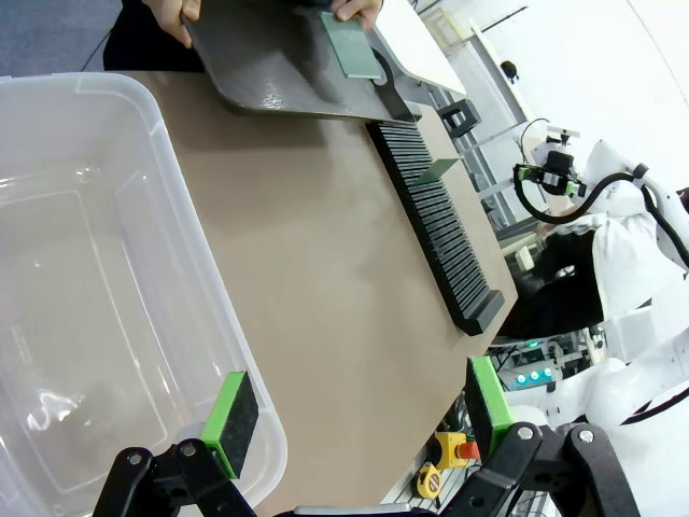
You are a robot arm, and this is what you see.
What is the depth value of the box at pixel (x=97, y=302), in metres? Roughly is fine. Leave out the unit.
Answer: 0.28
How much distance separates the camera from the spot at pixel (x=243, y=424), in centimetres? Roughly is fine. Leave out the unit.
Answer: 12
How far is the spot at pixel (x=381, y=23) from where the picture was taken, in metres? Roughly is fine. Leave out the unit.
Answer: 1.02
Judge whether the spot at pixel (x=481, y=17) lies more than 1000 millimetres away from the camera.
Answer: Yes
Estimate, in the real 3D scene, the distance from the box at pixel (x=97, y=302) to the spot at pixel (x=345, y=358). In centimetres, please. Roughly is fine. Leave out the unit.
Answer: 30
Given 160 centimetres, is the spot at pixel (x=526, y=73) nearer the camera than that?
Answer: No
